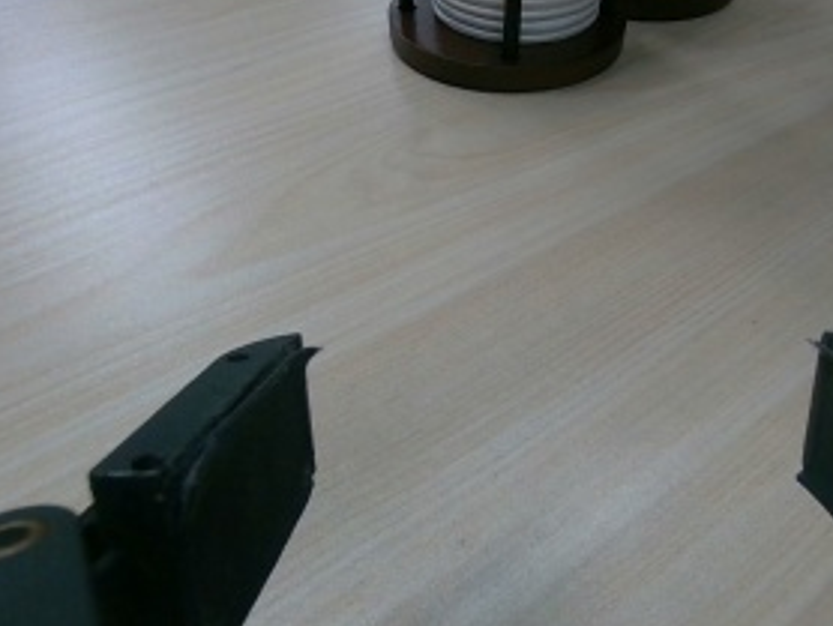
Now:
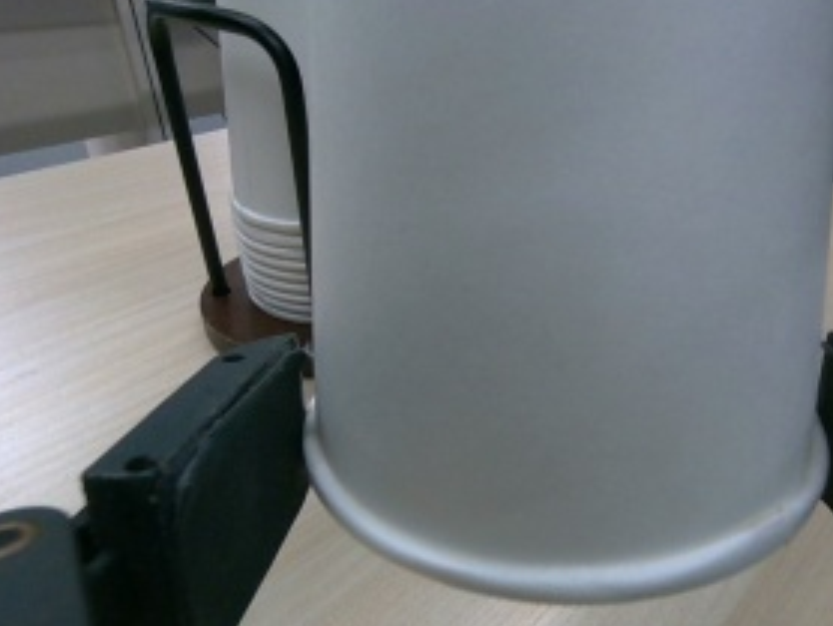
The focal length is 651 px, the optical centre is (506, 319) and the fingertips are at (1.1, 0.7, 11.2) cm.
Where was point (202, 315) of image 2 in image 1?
[388, 28]
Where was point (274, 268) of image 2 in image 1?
out of view
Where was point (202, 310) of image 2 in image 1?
[389, 23]
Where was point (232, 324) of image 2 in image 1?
[417, 39]
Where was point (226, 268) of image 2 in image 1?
out of view
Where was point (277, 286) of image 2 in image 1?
out of view
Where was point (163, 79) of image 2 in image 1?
out of view
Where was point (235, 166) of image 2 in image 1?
out of view
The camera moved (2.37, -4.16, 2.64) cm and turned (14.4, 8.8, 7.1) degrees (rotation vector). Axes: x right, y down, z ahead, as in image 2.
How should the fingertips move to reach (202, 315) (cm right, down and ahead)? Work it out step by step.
In image 1: (388, 28)
Lens distortion: small
With the camera's turn undone = (388, 28) rotated by (-14.4, -8.8, -7.1) degrees = (269, 222)
Disparity in y = 222 - 315 = -93 px
Pixels from centre = 222 - 319 = -97 px
Depth = (focal length * move down - pixels from centre * move ahead) / disparity = (651 * (-4.16) - (-97) * 2.64) / (-93) = (-2708.16 - (-256.08)) / (-93) = -2452.08 / (-93) = 26.4 cm
Right of the camera = (x - centre x) * depth / focal length = (202 - 506) * 26.4 / 651 = -12.3 cm
Down from the camera = (y - centre y) * depth / focal length = (315 - 319) * 26.4 / 651 = -0.2 cm
From the fingertips = (right, down, depth) - fingertips = (-12.3, -0.2, 26.4) - (1.1, 0.7, 11.2) = (-13.4, -0.9, 15.2) cm
Would closing now pinch that exact spot? no
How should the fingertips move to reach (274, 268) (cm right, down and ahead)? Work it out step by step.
In image 1: out of view, so can't triangulate
Estimated depth ~ 25.1 cm
Right of the camera = (x - centre x) * depth / focal length = (274 - 506) * 25.1 / 651 = -8.9 cm
Down from the camera = (y - centre y) * depth / focal length = (268 - 319) * 25.1 / 651 = -2.0 cm
From the fingertips = (right, down, depth) - fingertips = (-8.9, -2.0, 25.1) - (1.1, 0.7, 11.2) = (-10.0, -2.7, 13.9) cm
Would closing now pinch that exact spot? no
